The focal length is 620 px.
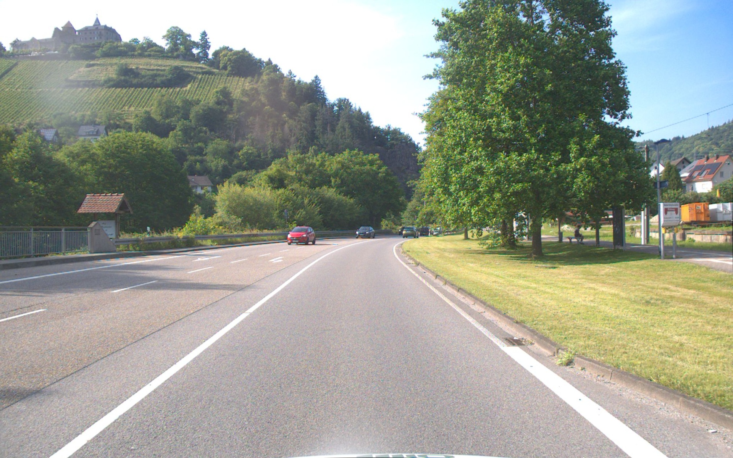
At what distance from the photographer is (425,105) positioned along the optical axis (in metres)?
38.4

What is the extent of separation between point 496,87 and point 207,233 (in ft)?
96.9

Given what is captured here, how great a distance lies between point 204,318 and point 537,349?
17.9 feet

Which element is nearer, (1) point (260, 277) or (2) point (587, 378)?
(2) point (587, 378)

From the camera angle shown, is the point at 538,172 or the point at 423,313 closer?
the point at 423,313

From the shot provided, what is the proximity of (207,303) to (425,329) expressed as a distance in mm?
5035

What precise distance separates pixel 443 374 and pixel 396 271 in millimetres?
14767

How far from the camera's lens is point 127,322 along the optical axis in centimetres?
987

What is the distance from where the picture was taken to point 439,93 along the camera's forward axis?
41.2 meters

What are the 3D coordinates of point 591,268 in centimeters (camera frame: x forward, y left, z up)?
(2155, -767, -146)

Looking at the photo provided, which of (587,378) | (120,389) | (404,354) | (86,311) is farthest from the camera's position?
(86,311)

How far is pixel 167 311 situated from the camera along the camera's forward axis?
1111cm

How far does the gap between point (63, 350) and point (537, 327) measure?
247 inches

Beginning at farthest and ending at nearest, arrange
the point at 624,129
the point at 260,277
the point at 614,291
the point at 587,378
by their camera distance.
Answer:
the point at 624,129 > the point at 260,277 > the point at 614,291 > the point at 587,378

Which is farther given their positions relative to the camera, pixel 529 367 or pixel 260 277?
pixel 260 277

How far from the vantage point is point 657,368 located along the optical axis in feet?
21.0

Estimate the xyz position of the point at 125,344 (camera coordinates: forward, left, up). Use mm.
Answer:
(7975, 3194, -1471)

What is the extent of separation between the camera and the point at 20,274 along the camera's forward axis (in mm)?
19082

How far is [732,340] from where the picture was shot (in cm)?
810

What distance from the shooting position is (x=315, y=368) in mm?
6788

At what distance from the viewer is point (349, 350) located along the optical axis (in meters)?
7.79

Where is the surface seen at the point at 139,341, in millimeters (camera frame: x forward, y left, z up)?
(8328, 3144, -1493)

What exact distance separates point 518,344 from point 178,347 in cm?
449
